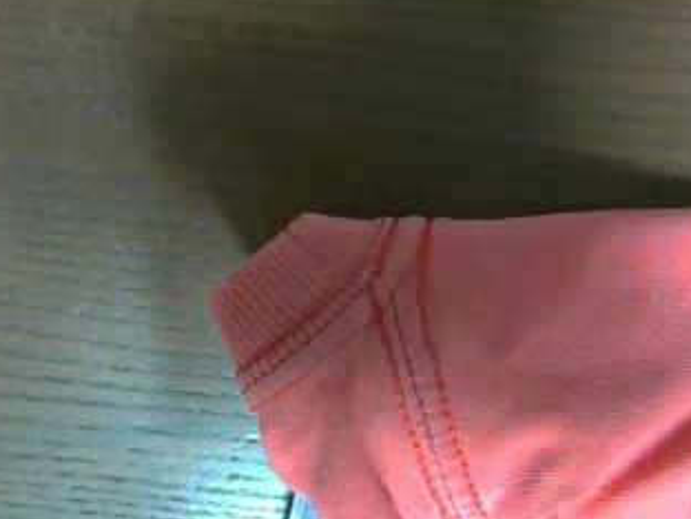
In camera coordinates, the spot at (446, 380) has a depth of 13.4 cm.
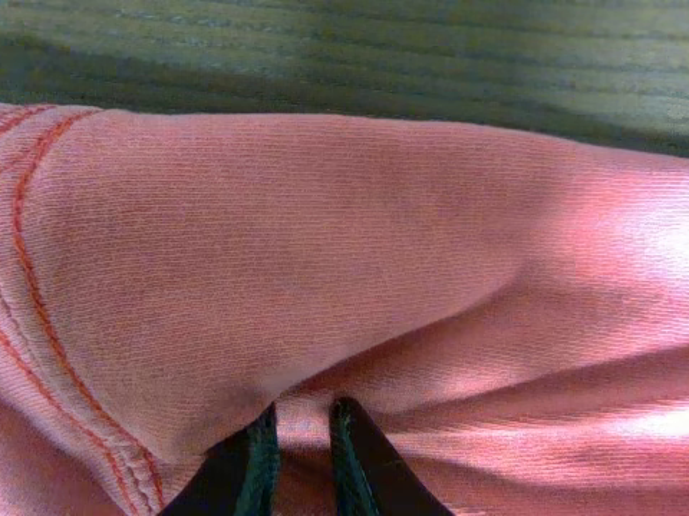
In camera coordinates, the spot at (233, 211) has a depth of 8.1 cm.
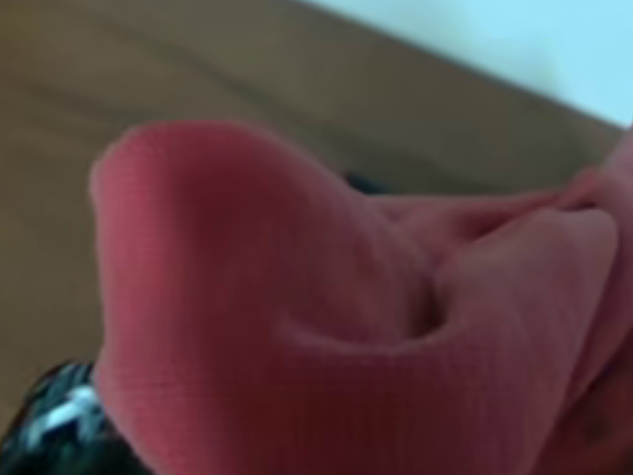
In camera coordinates, the spot at (284, 414) has a depth of 7.5 cm.
